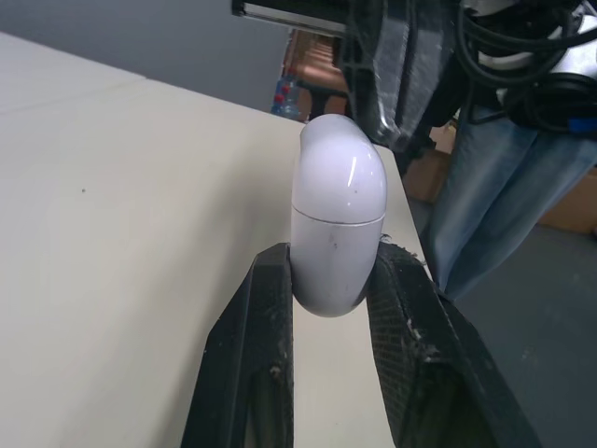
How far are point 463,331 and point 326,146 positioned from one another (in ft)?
0.139

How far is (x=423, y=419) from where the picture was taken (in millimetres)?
62

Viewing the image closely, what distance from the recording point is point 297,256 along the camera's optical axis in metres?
0.079

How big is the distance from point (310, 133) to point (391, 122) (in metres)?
0.018

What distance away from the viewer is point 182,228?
0.818 ft

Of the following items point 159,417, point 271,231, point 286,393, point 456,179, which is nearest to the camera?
point 286,393

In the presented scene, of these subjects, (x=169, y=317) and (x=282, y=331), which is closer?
(x=282, y=331)

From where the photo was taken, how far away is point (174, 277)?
0.206 m

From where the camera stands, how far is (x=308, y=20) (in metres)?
0.134

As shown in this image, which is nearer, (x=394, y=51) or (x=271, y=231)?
(x=394, y=51)

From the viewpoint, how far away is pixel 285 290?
70 millimetres

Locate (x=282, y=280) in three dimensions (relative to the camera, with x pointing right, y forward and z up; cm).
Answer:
(-0.3, 7.2, -1.1)

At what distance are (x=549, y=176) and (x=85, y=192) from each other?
3.159ft

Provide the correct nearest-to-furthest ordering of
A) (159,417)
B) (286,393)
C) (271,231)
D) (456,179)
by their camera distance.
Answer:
(286,393) → (159,417) → (271,231) → (456,179)

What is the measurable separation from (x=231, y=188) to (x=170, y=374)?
0.191 metres

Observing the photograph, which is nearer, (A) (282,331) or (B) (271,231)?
(A) (282,331)

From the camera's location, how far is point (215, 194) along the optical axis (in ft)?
0.991

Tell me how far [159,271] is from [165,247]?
2.3cm

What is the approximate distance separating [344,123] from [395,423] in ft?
0.198

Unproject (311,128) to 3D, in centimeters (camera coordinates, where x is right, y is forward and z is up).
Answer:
(0.3, 8.0, 2.1)

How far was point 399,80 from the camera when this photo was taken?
0.258ft

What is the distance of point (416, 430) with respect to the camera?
64 mm

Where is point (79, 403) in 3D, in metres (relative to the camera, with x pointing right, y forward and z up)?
(-0.081, 0.135, -0.067)
